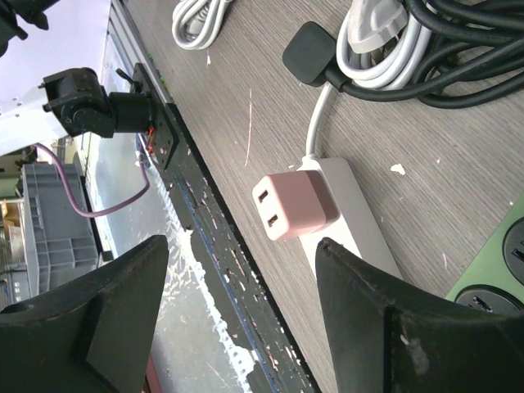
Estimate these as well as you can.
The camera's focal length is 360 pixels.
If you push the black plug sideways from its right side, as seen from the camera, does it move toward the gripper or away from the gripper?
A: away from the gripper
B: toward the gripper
B
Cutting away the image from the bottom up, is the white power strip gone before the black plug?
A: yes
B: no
A
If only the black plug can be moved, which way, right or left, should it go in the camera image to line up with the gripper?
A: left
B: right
A
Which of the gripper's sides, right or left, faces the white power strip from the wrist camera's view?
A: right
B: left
A
